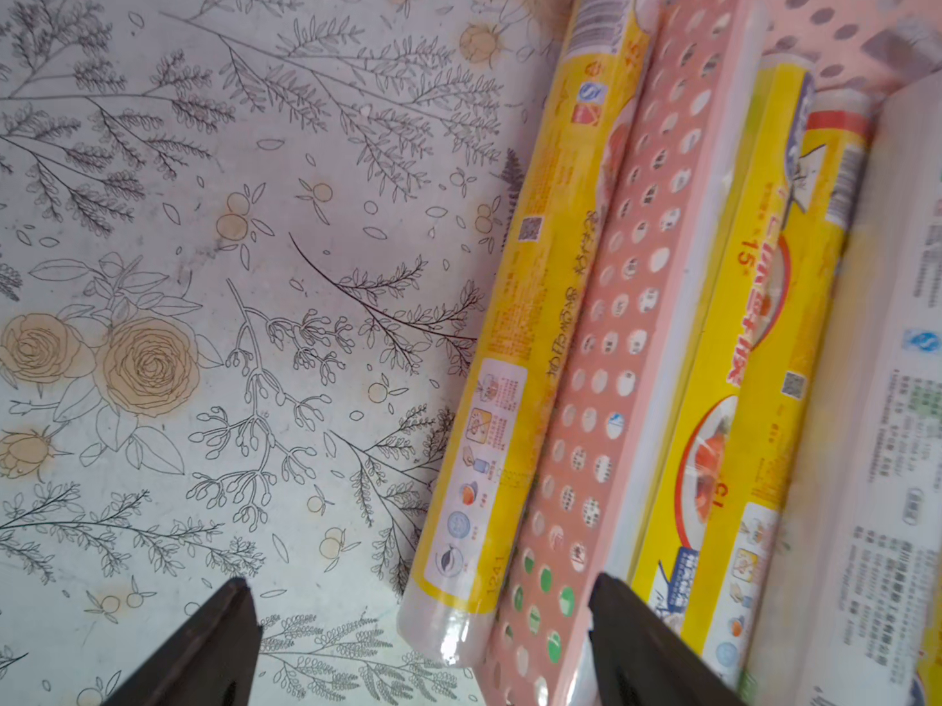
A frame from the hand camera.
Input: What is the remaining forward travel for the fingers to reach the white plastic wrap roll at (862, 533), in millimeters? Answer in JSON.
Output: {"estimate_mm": 70}
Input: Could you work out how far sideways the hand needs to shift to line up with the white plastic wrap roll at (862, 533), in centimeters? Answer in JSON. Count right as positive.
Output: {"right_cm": 18.8}
